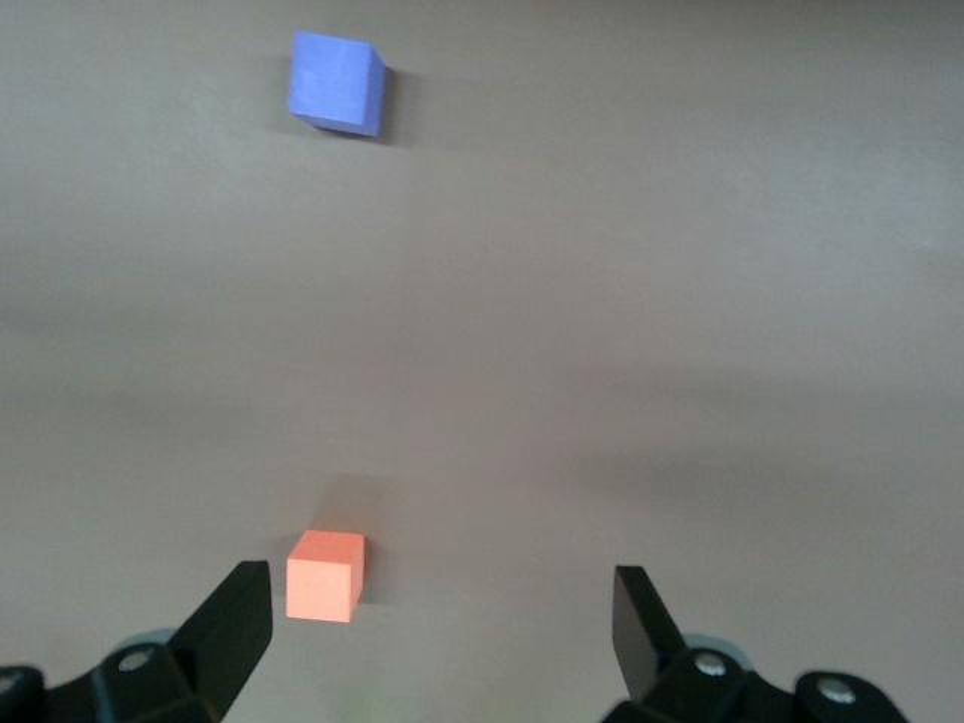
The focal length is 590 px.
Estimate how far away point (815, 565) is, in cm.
61.0
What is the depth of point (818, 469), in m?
0.59
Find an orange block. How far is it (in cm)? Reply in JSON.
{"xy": [326, 574], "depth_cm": 55.1}
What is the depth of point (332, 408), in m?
0.58
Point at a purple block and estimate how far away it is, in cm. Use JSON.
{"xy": [335, 82], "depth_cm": 45.5}
